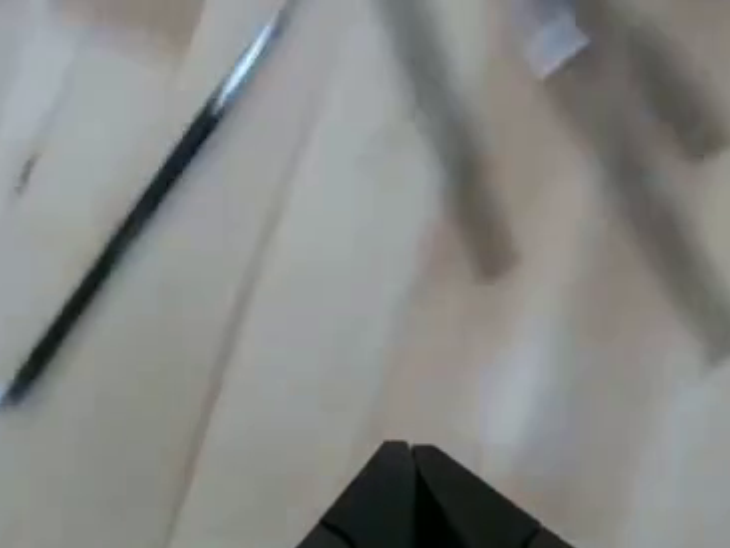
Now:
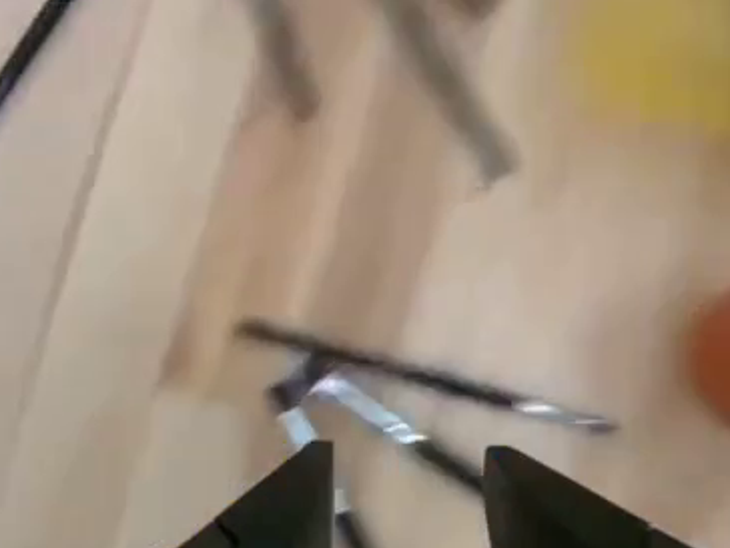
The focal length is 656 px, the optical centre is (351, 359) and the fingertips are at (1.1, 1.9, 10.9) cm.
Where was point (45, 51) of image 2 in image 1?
[180, 189]
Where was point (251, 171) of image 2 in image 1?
[428, 337]
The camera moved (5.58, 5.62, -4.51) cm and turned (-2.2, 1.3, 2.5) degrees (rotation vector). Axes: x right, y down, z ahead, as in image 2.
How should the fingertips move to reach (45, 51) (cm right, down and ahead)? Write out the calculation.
Match in image 1: (180, 189)
Lens distortion: small
Without the rotation = (180, 189) rotated by (2.2, -1.3, -2.5) degrees = (154, 169)
Disparity in y = 169 - 51 = 118 px
Pixels from centre = 169 - 359 = -190 px
Depth = (focal length × move down - pixels from centre × move ahead) / disparity = (656 × 5.62 - (-190) × (-4.51)) / 118 = (3686.72 - 856.9) / 118 = 2829.82 / 118 = 24.0 cm
Right of the camera ≈ -11.3 cm
Down from the camera ≈ -11.4 cm
Offset = (right, down, depth) - fingertips = (-11.3, -11.4, 24.0) - (1.1, 1.9, 10.9) = (-12.4, -13.3, 13.1) cm
Between the fingers? no
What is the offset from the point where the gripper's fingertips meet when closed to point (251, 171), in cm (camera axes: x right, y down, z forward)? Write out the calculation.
Match in image 1: (428, 337)
Lens distortion: small
Without the rotation = (428, 337) rotated by (2.2, -1.3, -2.5) degrees = (412, 309)
Disparity in x = 412 - 251 = 161 px
Pixels from centre = 412 - 351 = 61 px
Depth = (focal length × move right - pixels from centre × move ahead) / disparity = (656 × 5.58 - 61 × (-4.51)) / 161 = (3660.48 - (-275.11)) / 161 = 3935.59 / 161 = 24.4 cm
Right of the camera = (x - centre x) × depth / focal length = (251 - 351) × 24.4 / 656 = -3.7 cm
Down from the camera = (y - centre y) × depth / focal length = (171 - 359) × 24.4 / 656 = -7.0 cm
Offset = (right, down, depth) - fingertips = (-3.7, -7.0, 24.4) - (1.1, 1.9, 10.9) = (-4.8, -8.9, 13.5) cm
Between the fingers? no
